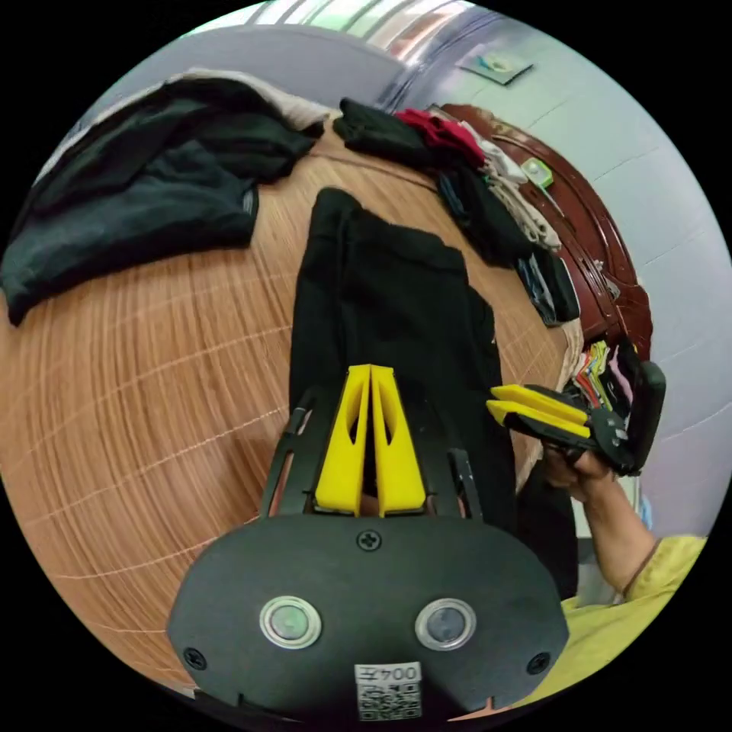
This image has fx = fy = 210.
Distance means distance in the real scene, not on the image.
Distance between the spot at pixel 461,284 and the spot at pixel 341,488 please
They're about 35 centimeters apart.

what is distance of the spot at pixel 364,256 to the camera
The camera is 24 centimeters from the spot at pixel 364,256.

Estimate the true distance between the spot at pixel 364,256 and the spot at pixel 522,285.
Just about 84 centimeters.

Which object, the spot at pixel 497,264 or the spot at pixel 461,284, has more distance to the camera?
Probably the spot at pixel 497,264.

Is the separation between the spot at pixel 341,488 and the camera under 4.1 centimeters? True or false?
false

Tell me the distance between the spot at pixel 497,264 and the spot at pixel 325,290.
71 centimeters or so.

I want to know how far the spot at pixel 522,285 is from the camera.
72 centimeters.

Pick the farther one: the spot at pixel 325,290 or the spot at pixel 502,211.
Farther: the spot at pixel 502,211

